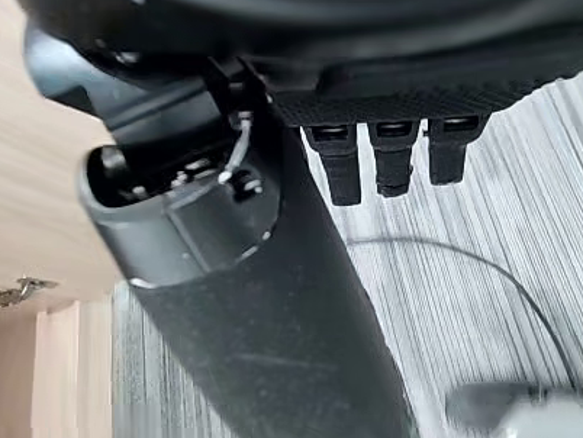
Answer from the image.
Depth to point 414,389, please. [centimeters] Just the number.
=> 57.1
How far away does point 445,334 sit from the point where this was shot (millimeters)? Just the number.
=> 568
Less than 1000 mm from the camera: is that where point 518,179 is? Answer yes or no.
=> Yes
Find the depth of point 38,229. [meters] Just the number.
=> 0.645
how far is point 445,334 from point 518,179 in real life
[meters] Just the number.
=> 0.236
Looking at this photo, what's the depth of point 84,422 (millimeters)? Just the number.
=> 723
